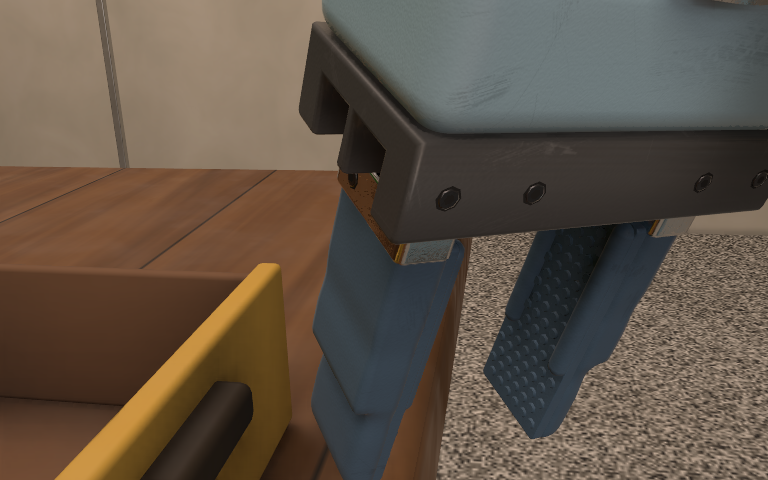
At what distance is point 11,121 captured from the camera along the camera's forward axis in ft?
11.426

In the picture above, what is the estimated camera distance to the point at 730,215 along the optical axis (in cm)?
305.5

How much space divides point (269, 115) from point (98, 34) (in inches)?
34.61

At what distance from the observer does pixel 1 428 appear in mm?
229

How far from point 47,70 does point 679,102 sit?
372.5cm

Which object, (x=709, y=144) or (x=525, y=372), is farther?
(x=525, y=372)

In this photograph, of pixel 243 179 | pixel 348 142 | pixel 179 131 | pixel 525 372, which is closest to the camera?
pixel 348 142

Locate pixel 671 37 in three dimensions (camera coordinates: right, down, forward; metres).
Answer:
(0.046, -0.032, 0.113)

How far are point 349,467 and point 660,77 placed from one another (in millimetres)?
113

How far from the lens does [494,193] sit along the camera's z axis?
11.8 centimetres

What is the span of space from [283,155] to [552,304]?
3.184m

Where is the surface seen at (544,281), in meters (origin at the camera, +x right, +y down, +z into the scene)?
(0.044, 0.011, 0.192)

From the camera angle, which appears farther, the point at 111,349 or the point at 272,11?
the point at 272,11

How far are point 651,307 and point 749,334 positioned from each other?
311 mm

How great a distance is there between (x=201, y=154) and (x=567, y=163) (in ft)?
11.143

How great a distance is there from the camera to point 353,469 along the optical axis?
172 mm

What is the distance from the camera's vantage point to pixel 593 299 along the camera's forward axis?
0.173 metres

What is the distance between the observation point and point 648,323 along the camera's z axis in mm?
2263

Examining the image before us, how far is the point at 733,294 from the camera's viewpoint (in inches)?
97.05

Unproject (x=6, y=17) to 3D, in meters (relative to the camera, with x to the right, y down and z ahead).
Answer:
(-1.774, -1.045, 3.315)

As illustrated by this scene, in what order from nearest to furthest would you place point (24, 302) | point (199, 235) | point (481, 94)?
point (481, 94)
point (24, 302)
point (199, 235)

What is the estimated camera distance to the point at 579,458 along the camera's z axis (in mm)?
1608

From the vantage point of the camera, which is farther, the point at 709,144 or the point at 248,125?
the point at 248,125
